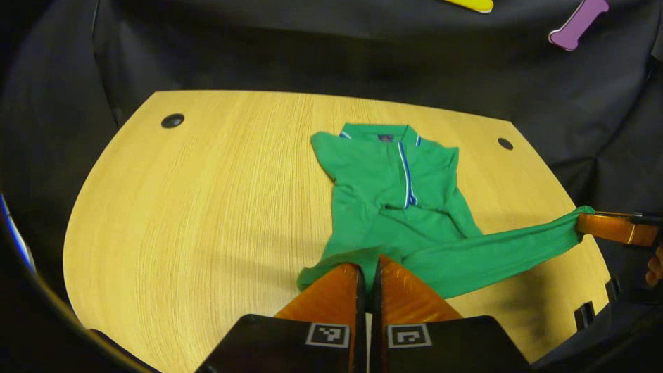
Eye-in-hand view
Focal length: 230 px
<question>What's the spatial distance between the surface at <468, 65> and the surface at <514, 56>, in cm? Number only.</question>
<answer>16.4</answer>
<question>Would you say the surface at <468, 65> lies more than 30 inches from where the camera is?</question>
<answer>no</answer>
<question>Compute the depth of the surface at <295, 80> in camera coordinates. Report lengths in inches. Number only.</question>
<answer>19.8</answer>
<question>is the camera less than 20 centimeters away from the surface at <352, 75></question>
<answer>no</answer>
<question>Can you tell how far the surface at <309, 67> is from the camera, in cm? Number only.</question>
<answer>47.2</answer>
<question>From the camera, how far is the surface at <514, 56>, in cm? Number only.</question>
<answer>36.3</answer>
